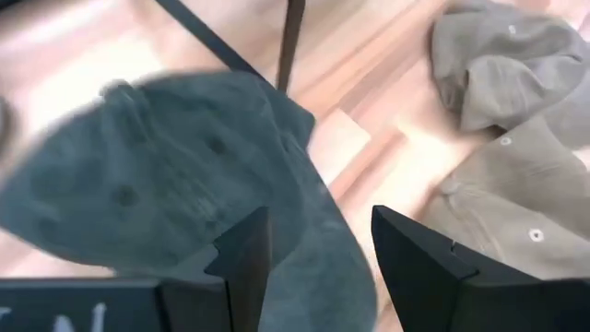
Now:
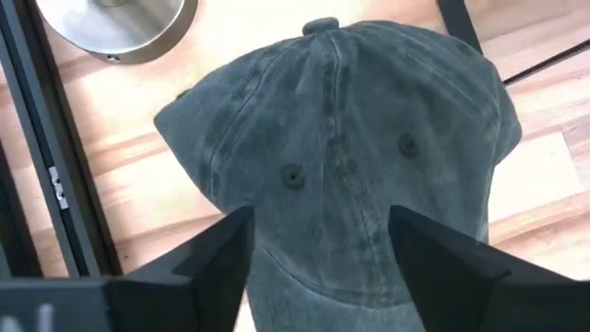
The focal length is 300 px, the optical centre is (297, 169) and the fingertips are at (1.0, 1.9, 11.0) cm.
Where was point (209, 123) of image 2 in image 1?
[37, 182]
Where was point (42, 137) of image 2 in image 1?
out of view
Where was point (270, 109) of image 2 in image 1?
[85, 150]
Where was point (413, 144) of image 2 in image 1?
[217, 141]
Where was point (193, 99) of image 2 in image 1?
[19, 173]
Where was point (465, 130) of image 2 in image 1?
[246, 113]
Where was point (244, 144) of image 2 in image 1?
[72, 186]
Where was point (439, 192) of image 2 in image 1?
[252, 164]
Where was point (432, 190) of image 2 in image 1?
[248, 166]
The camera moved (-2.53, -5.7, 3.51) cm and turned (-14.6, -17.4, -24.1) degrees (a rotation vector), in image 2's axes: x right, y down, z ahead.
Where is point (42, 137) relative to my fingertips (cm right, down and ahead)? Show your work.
In image 1: out of view, so can't triangulate
Depth ≈ 18.7 cm
Right of the camera ≈ -16.1 cm
Down from the camera ≈ -2.0 cm
From the fingertips = (right, down, depth) - fingertips = (-16.1, -2.0, 18.7) - (1.0, 1.9, 11.0) = (-17.1, -3.9, 7.7) cm
Would closing now pinch that exact spot? no
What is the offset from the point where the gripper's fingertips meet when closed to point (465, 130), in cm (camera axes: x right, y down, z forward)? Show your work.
In image 1: (246, 113)
Lens distortion: small
Without the rotation = (246, 113) rotated by (14.6, 17.4, 24.1) degrees = (383, 31)
Parallax in y = 31 - 130 = -99 px
Pixels from centre = 31 - 169 = -138 px
Depth = (focal length * move down - pixels from centre * move ahead) / parallax = (300 * (-5.7) - (-138) * 3.51) / (-99) = (-1710 - (-484.38)) / (-99) = -1225.62 / (-99) = 12.4 cm
Right of the camera = (x - centre x) * depth / focal length = (465 - 297) * 12.4 / 300 = 6.9 cm
Down from the camera = (y - centre y) * depth / focal length = (130 - 169) * 12.4 / 300 = -1.6 cm
From the fingertips = (right, down, depth) - fingertips = (6.9, -1.6, 12.4) - (1.0, 1.9, 11.0) = (5.9, -3.5, 1.4) cm
Would closing now pinch that exact spot? no
